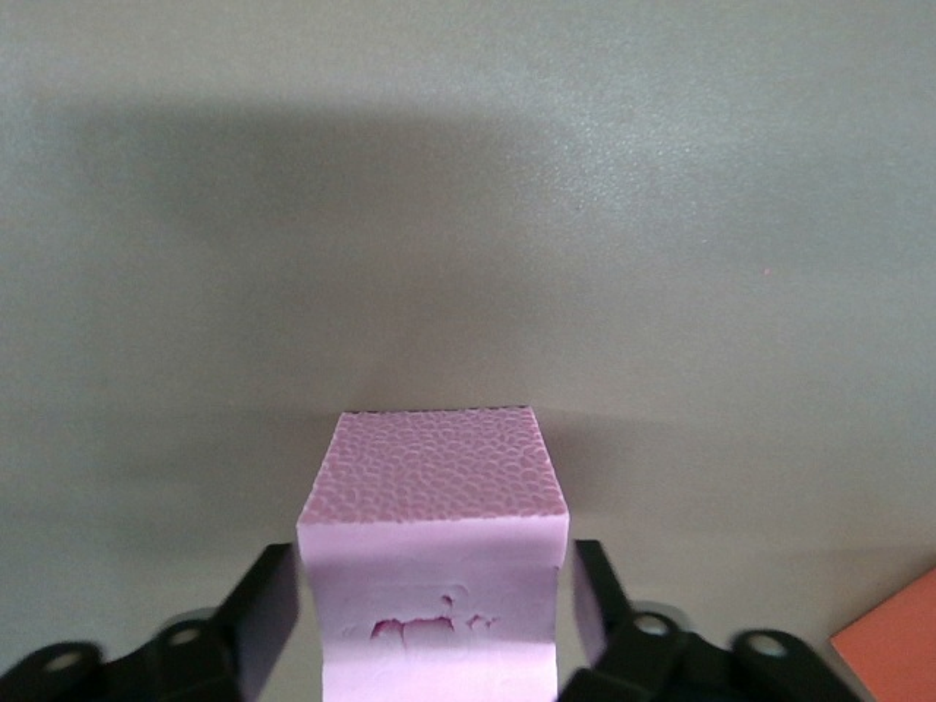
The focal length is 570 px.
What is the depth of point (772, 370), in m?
0.179
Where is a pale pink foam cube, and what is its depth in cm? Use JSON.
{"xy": [433, 522], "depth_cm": 12.2}
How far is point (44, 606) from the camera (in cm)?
19.5
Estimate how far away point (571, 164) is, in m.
0.156
